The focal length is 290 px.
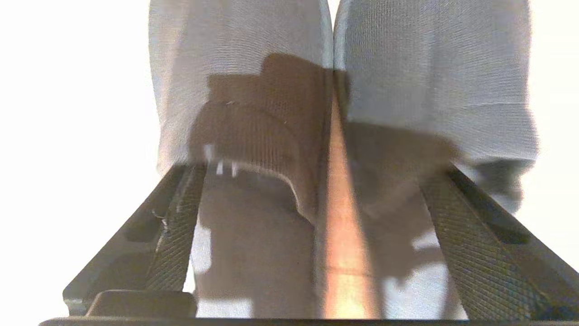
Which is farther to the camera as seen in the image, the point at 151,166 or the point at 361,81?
the point at 151,166

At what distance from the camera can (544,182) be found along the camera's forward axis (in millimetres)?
166

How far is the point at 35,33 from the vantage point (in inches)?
7.03

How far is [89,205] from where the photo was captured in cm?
17.8

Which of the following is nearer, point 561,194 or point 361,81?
point 361,81

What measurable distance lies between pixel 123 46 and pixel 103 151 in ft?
0.21

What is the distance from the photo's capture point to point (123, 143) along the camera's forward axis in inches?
6.98

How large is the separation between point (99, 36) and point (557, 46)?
27.0cm

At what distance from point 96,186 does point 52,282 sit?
0.07 m

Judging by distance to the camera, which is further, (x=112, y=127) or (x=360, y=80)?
(x=112, y=127)

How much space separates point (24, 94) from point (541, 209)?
31.9 centimetres

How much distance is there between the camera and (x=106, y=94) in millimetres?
178

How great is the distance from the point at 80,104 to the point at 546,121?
10.88 inches

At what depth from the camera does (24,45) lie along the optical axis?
179 mm

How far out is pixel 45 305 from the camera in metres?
0.18

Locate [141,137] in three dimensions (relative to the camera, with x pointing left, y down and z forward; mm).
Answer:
(91, -15, 177)

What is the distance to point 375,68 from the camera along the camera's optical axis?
0.13 metres

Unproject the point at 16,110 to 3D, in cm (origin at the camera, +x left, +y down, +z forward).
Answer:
(17.1, -3.3, 18.0)

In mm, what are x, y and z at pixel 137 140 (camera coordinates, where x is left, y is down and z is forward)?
(94, -14, 177)

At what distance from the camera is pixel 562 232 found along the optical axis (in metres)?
0.17
